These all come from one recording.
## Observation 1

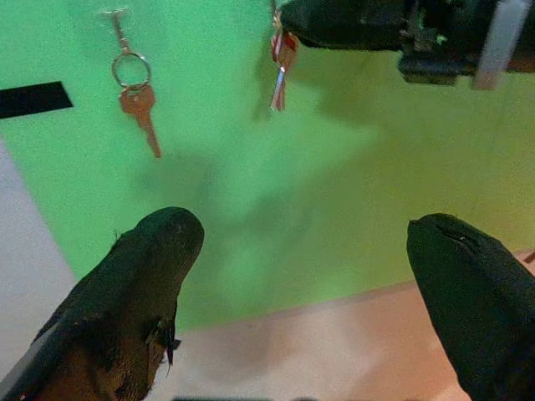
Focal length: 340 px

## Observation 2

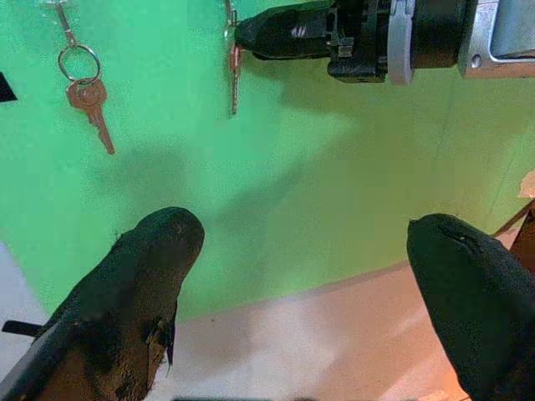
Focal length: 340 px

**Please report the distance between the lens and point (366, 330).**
~48.2 cm.

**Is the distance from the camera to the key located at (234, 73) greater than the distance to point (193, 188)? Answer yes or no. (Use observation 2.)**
No.

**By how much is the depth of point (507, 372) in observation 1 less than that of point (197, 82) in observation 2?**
17.3 cm.

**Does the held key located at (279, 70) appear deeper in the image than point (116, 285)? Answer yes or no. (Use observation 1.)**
Yes.

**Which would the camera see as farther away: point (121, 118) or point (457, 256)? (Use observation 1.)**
Point (121, 118).

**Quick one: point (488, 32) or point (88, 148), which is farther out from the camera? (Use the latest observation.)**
Point (88, 148).

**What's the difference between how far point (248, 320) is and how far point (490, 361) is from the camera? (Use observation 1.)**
~30.4 cm.

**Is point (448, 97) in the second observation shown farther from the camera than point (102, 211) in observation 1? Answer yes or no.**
Yes.

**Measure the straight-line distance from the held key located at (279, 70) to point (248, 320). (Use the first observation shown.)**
~26.0 cm.

